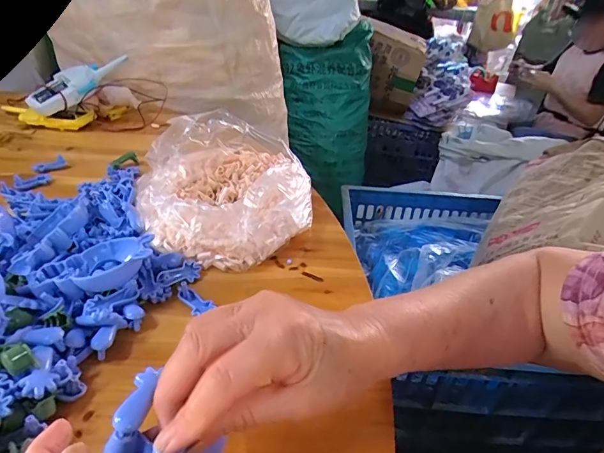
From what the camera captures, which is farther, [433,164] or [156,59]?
[433,164]

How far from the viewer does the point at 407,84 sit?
176.4 cm

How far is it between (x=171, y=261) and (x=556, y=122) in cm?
210.2

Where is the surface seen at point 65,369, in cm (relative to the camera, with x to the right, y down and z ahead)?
(-15.5, 9.3, 26.2)

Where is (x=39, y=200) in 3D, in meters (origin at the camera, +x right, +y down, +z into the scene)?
(-0.287, -0.028, 0.437)

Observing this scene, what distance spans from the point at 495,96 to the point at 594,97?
2.697 feet

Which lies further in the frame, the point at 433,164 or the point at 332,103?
the point at 433,164

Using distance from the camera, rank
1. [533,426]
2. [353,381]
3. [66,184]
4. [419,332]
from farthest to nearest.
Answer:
[533,426] → [66,184] → [419,332] → [353,381]

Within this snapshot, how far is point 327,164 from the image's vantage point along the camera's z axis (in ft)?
5.19

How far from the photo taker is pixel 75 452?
0.18m

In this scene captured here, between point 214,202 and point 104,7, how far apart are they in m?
0.48

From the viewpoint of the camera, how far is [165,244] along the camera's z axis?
0.38 m

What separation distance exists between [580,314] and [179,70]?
734 millimetres

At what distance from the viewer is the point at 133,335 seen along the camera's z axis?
1.043 ft

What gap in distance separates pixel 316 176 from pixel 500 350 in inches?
53.44

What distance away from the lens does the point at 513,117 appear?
1.83 metres

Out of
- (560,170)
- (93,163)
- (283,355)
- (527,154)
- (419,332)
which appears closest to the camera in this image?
(283,355)

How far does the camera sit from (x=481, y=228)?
119.1 cm

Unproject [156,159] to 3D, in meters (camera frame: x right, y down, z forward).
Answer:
(-0.153, -0.071, 0.420)

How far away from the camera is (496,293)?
1.021ft

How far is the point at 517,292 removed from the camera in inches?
12.33

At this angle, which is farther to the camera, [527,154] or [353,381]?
[527,154]

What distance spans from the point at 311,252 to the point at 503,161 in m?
1.29
